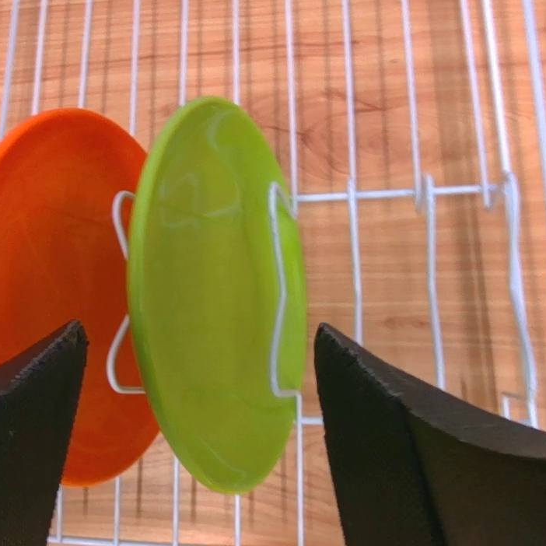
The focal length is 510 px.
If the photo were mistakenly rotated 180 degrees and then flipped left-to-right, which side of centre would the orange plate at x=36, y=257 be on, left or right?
left

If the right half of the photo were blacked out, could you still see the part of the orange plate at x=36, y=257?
yes

